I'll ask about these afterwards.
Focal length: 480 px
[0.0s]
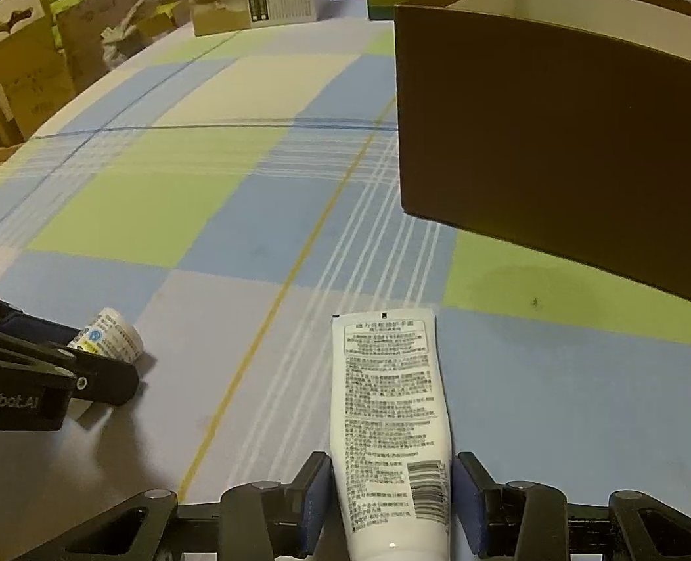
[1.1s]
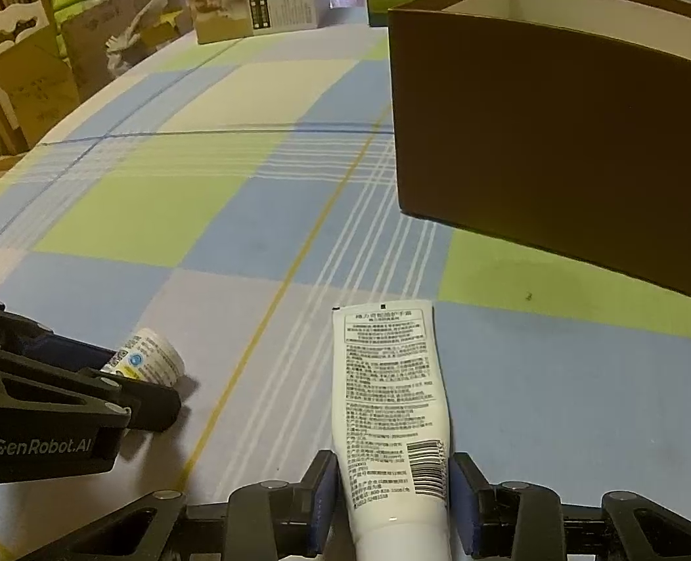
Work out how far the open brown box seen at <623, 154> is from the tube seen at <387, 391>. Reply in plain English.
The tube seen at <387, 391> lies at a distance from the open brown box seen at <623, 154> of about 15 cm.

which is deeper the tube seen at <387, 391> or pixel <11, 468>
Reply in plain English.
Ranking the tube seen at <387, 391> and pixel <11, 468> by depth, the farther comes out as the tube seen at <387, 391>.

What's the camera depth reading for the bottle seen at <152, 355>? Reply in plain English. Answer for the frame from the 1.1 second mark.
The photo places the bottle seen at <152, 355> at a depth of 19 cm.

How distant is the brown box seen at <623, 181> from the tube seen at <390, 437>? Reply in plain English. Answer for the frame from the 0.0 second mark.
The distance of the tube seen at <390, 437> from the brown box seen at <623, 181> is about 15 cm.

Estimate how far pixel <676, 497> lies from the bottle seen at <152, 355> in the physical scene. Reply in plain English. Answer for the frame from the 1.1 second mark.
The actual distance between the bottle seen at <152, 355> and pixel <676, 497> is close to 21 cm.

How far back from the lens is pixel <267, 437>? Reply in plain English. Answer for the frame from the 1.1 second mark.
The distance between the lens and pixel <267, 437> is 18 cm.

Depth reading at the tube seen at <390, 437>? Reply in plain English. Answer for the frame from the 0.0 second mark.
The camera sees the tube seen at <390, 437> at a depth of 14 cm.

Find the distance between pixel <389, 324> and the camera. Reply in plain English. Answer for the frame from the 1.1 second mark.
In camera coordinates, pixel <389, 324> has a depth of 20 cm.

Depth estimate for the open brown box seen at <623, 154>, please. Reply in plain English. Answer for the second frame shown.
In camera coordinates, the open brown box seen at <623, 154> has a depth of 19 cm.

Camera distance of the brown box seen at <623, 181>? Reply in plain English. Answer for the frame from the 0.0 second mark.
By my estimate, the brown box seen at <623, 181> is 19 cm from the camera.

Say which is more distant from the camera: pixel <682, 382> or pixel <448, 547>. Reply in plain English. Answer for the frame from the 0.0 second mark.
Seen from the camera, of pixel <682, 382> and pixel <448, 547> the further one is pixel <682, 382>.

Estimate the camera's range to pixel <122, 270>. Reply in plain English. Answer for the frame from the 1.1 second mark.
From the lens, pixel <122, 270> is about 28 cm away.

